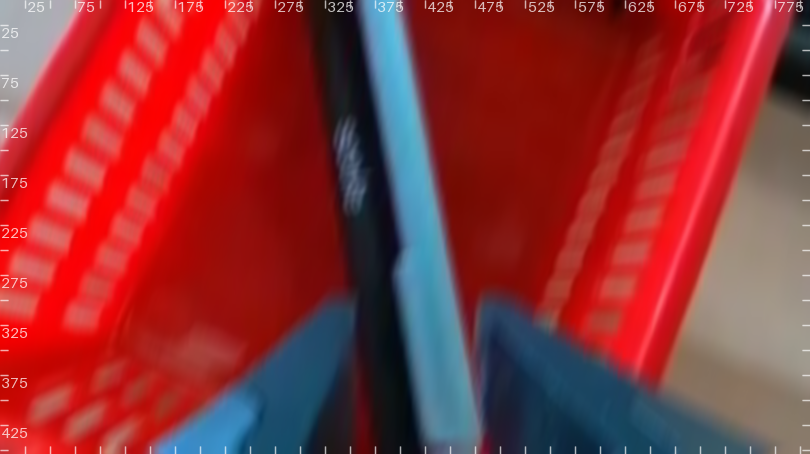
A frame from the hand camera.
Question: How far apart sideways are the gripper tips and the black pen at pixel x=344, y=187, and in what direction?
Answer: left by 1.4 centimeters

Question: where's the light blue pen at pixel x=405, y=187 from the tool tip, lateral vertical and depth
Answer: left by 0.1 centimeters, up by 0.9 centimeters, forward by 4.1 centimeters

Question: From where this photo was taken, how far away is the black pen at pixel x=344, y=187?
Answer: ~15.1 centimeters

